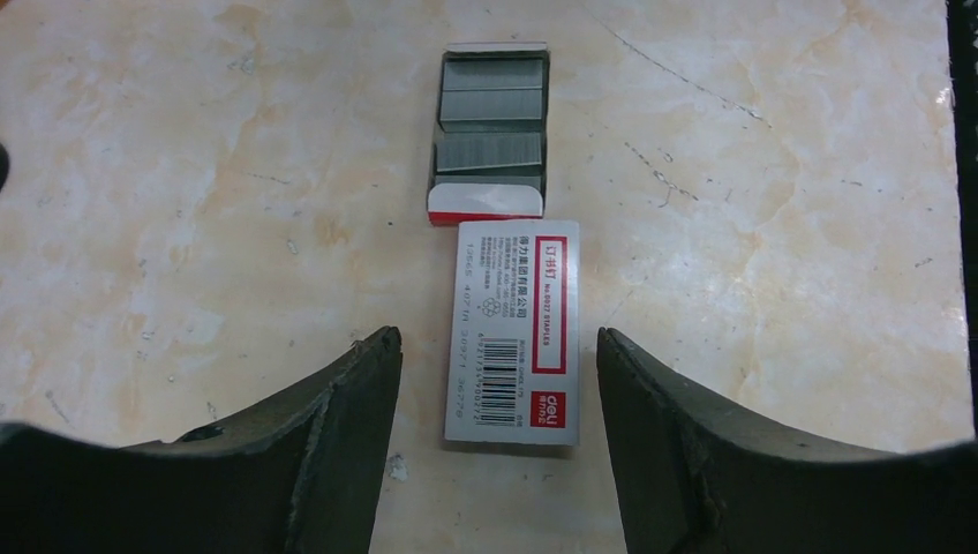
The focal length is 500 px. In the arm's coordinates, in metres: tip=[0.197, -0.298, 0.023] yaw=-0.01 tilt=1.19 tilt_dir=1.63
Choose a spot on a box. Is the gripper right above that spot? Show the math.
Box: at (514, 360)
Going straight down, the gripper lands at: (497, 342)
Error right in the image ≈ 0.005 m
Error up in the image ≈ -0.005 m
Image right, in the arm's axes = (cos(yaw), sin(yaw)) = (cos(-0.01), sin(-0.01)) = (1.000, -0.010)
Image up, in the arm's axes = (-sin(yaw), cos(yaw)) = (0.010, 1.000)
Move = error right × image right + error up × image up = 0.005 × (1.000, -0.010) + (-0.005) × (0.010, 1.000) = (0.005, -0.005) m
Goal = tip + move = (0.197, -0.298) + (0.005, -0.005) = (0.202, -0.303) m
Distance to move = √(0.005² + (-0.005)²) = 0.007 m
Lined up (within 0.02 m)? 0.007 < 0.02, so yes
